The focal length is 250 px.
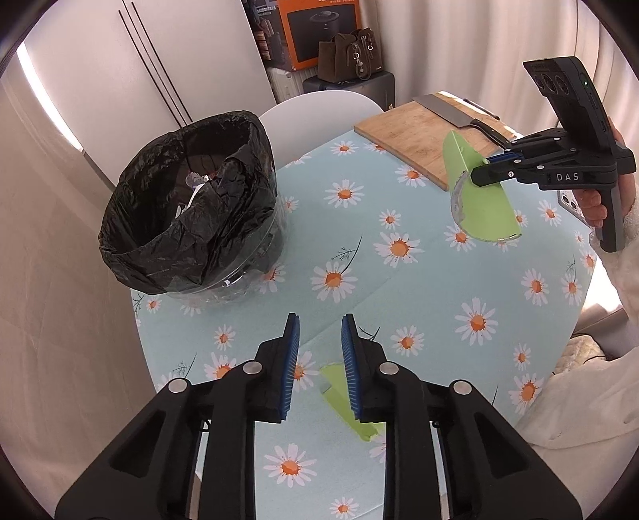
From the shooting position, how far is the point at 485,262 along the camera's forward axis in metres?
0.30

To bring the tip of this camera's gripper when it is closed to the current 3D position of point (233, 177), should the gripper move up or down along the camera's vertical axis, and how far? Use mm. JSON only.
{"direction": "up", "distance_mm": 103}

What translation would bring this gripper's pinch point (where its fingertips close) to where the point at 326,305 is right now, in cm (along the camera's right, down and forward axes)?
(1.0, 2.5, 18.9)

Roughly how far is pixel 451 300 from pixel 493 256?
0.351 feet

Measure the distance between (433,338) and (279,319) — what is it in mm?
203

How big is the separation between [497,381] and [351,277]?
0.826 ft

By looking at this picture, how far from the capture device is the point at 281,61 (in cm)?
87.6

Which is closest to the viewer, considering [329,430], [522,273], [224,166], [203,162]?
[224,166]

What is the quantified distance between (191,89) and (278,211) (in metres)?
1.09

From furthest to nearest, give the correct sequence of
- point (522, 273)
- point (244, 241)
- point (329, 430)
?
point (522, 273), point (329, 430), point (244, 241)

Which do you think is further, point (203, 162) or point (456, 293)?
point (203, 162)

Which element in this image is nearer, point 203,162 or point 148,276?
point 148,276

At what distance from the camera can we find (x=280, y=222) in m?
0.32

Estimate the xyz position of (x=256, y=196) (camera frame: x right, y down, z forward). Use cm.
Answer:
(-5.2, -5.3, 19.9)

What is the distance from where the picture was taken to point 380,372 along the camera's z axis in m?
0.07

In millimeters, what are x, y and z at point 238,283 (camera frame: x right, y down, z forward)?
(-98, 28, 288)

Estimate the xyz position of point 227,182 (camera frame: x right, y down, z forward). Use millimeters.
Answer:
(-73, -62, 181)

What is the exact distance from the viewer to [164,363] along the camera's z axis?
1.025 ft

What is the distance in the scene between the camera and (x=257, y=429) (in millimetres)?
253

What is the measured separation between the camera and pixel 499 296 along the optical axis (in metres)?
0.28

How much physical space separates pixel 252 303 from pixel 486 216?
1.001 feet

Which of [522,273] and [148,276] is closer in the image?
[148,276]

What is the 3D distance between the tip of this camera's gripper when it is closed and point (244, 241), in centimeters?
11.2

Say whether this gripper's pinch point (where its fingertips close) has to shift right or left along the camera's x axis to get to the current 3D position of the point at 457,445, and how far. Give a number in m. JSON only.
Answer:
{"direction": "right", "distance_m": 0.037}

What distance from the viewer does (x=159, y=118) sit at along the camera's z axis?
2.804ft

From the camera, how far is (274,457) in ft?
0.76

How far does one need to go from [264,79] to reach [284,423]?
1.42 metres
